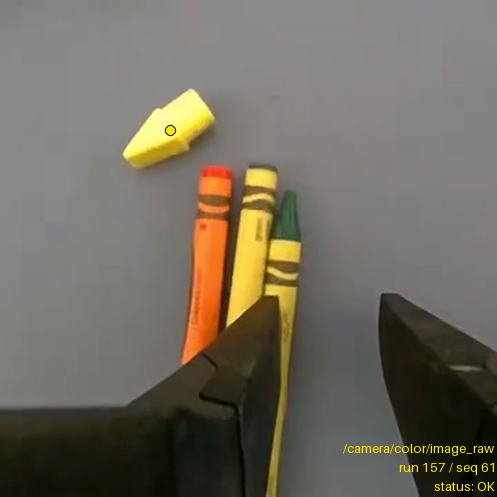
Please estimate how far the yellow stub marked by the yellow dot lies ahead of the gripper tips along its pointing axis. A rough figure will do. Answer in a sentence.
Projected onto the approach axis, the distance from the fingertips to the yellow stub marked by the yellow dot comes to 0.03 m.
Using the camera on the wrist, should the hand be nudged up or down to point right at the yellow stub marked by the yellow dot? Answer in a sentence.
Seen from the hand camera, aiming at the yellow stub marked by the yellow dot calls for a shift up.
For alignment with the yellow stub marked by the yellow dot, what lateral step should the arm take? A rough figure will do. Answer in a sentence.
The lateral offset of the yellow stub marked by the yellow dot from the gripper fingertips is 0.04 m to the left.
